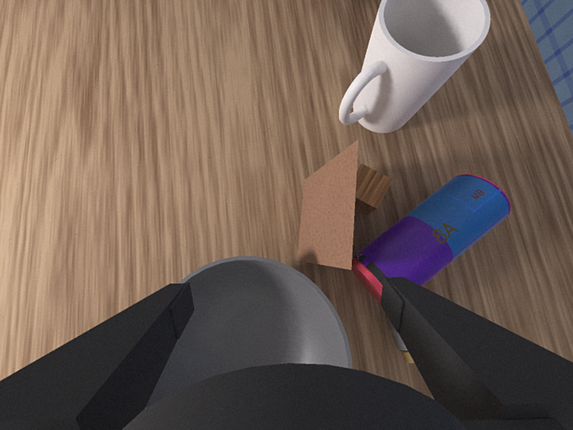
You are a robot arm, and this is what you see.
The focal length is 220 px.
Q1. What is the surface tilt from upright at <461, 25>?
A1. 2°

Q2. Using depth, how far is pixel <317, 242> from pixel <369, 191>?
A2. 70 millimetres

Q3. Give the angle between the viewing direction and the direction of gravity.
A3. 11°

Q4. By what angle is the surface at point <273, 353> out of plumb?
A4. 90°

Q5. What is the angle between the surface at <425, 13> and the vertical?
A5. 3°

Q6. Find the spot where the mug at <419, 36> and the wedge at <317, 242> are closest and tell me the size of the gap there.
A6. 46 millimetres

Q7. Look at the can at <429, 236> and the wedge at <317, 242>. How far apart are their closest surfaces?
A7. 15 millimetres

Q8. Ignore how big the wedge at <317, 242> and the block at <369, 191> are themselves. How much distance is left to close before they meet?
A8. 5 millimetres

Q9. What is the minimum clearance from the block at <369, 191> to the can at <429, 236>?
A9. 21 millimetres

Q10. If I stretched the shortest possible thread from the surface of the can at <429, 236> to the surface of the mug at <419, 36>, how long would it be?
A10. 73 millimetres

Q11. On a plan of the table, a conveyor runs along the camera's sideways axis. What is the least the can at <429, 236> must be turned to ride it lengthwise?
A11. 37°

